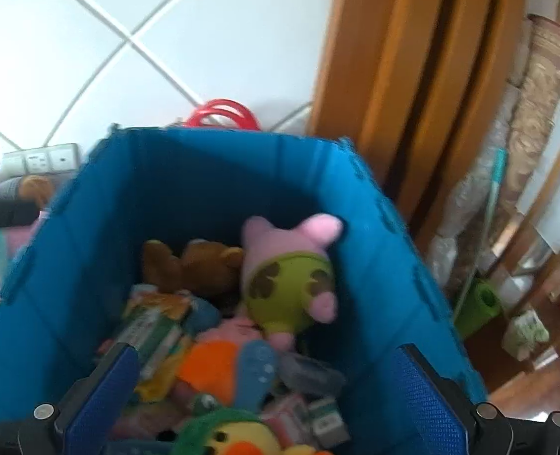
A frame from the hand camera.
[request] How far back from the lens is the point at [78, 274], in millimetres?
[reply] 294 millimetres
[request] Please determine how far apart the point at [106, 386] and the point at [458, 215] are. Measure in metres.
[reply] 0.983 metres
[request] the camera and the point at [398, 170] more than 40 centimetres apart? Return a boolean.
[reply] true
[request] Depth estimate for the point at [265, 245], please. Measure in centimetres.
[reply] 46.0 centimetres
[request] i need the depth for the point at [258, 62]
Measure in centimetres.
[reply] 63.1 centimetres
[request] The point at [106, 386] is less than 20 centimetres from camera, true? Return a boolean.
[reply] true
